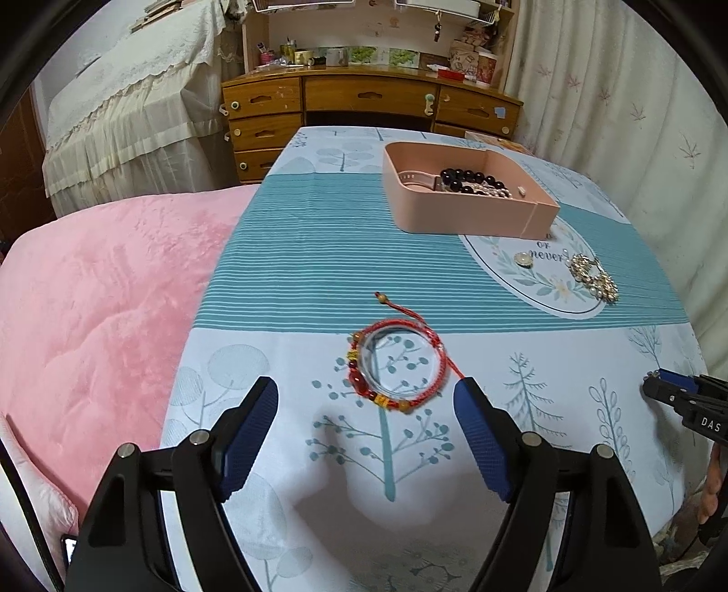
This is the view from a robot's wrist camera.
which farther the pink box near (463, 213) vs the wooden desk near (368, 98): The wooden desk.
